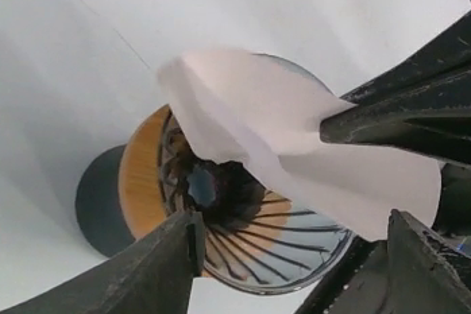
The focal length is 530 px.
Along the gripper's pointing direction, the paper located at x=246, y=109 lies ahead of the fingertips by 5.7 cm.
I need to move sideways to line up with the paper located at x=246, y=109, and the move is 1.7 cm to the left.
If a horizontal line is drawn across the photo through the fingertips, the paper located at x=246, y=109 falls above it.
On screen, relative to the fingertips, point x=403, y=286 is lower.
